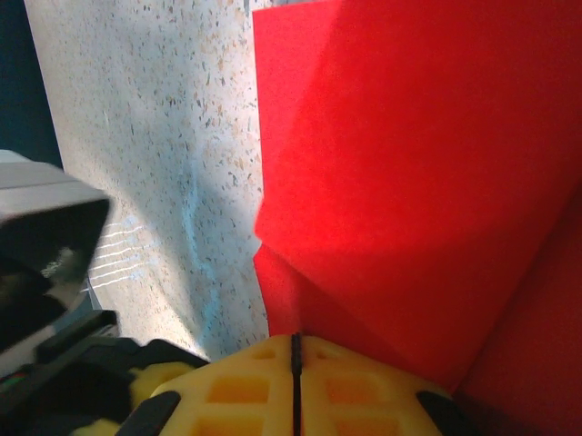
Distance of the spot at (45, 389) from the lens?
10.4 centimeters
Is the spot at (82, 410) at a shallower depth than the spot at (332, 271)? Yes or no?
No
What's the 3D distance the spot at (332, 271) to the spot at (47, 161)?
59.3 centimeters
